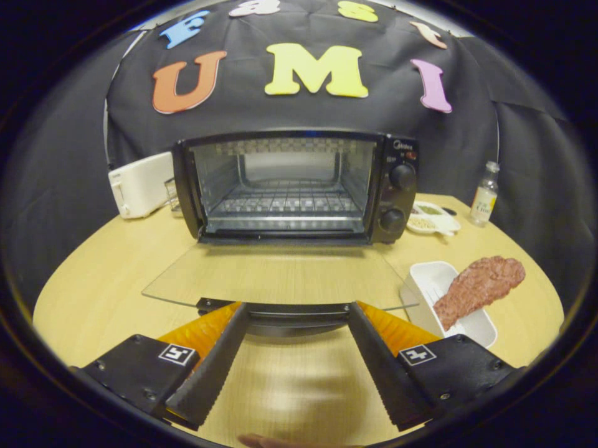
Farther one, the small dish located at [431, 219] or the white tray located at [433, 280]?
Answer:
The small dish
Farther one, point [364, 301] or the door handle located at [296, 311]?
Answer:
Point [364, 301]
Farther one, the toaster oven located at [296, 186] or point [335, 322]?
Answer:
The toaster oven located at [296, 186]
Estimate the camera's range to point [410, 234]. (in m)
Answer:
0.355 m
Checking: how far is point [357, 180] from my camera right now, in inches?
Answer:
12.6 in
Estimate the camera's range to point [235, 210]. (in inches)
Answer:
13.1 in
